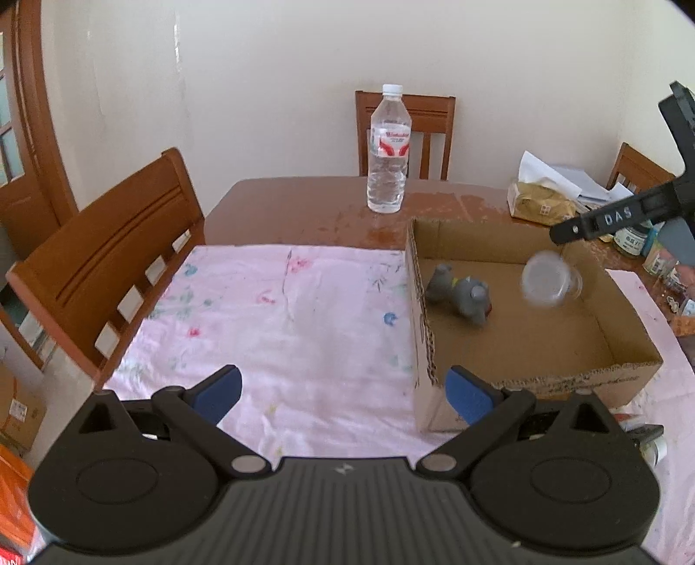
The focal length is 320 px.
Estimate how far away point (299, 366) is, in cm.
29.9
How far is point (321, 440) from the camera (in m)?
0.244
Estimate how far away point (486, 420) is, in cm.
7.4
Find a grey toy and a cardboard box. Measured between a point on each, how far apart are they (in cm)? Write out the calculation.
Grey toy: at (469, 295), depth ≈ 30.2 cm
Cardboard box: at (590, 342), depth ≈ 29.0 cm
Gap in the image plane ≈ 16.9 cm
Depth gap = 30.2 - 29.0 = 1.2 cm
Total distance = sqrt(gap in the image plane^2 + depth gap^2) = sqrt(16.9^2 + 1.2^2) = 16.9 cm
